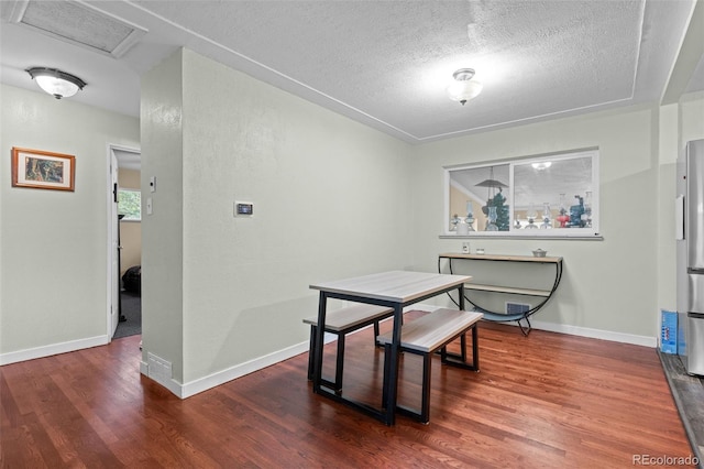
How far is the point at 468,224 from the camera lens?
4520 mm

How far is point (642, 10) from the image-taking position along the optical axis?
1.92 metres

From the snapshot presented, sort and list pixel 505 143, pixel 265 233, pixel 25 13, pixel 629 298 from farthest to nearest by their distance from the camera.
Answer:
pixel 505 143 > pixel 629 298 > pixel 265 233 > pixel 25 13

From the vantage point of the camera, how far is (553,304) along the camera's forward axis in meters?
3.82

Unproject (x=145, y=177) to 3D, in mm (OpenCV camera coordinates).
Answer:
(-1595, -438, 2656)

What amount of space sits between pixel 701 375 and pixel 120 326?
5.50m

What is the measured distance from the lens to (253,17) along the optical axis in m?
2.01

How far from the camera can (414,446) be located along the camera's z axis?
5.86 feet

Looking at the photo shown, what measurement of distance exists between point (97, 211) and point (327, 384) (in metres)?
2.86

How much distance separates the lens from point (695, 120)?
2918 mm

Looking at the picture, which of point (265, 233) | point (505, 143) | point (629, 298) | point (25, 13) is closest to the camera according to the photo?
point (25, 13)

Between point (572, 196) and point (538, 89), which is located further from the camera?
point (572, 196)

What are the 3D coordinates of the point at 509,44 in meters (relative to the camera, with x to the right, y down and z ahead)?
(1.06, -1.27, 2.30)

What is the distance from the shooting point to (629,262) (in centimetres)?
341

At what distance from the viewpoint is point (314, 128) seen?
334 cm

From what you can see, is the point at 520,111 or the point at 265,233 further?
the point at 520,111

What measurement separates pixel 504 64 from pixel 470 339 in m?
2.49

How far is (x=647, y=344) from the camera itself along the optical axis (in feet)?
10.9

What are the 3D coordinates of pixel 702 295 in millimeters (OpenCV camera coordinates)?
(2576, 449, 2525)

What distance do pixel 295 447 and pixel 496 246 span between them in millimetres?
3352

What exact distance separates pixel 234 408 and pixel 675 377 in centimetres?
318

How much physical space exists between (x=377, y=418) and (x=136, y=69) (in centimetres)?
299

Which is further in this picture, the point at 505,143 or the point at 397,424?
the point at 505,143
